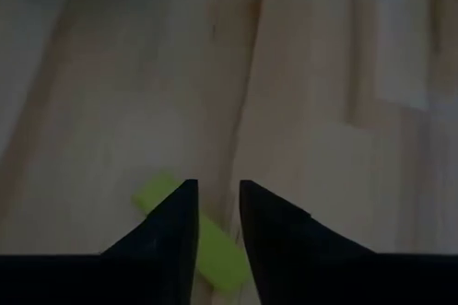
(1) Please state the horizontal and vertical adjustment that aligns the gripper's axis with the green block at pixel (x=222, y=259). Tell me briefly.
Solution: You'd move 0.6 cm to the right and 6.0 cm down.
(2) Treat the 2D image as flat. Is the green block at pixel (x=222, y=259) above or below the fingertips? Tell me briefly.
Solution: The green block at pixel (x=222, y=259) appears below the fingertips in the 2D image.
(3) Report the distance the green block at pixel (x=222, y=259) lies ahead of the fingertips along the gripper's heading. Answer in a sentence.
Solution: In the gripper's forward direction, the gap from the tips to the green block at pixel (x=222, y=259) measures 3.2 cm.
